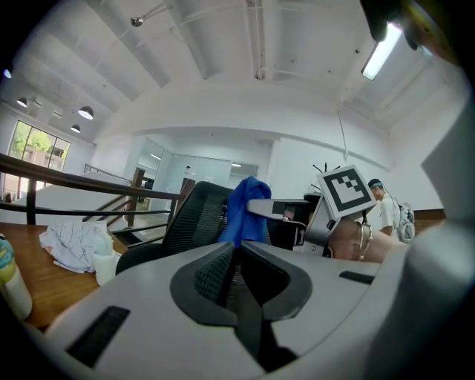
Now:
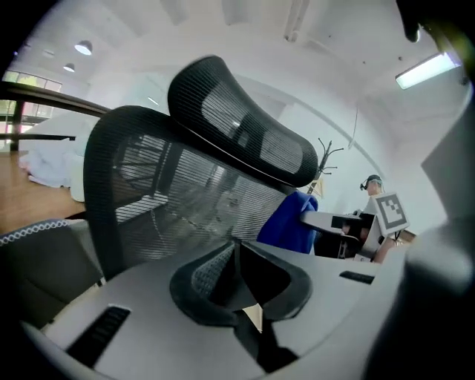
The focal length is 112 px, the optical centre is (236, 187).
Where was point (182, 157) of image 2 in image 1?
hidden
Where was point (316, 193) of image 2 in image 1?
hidden
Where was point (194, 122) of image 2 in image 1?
hidden
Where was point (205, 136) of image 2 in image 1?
hidden
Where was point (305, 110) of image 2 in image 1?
[292, 141]
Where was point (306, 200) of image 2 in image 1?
moved
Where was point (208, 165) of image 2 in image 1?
hidden
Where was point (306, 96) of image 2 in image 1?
[289, 127]
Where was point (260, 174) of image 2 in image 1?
hidden
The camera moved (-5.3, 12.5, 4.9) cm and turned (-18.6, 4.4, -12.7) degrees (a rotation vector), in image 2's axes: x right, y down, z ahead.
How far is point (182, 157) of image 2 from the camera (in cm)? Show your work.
Match in image 1: hidden, so can't triangulate
Estimated depth: about 15.9 cm
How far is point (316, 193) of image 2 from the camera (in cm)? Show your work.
Match in image 1: hidden, so can't triangulate
Estimated depth: about 110.3 cm
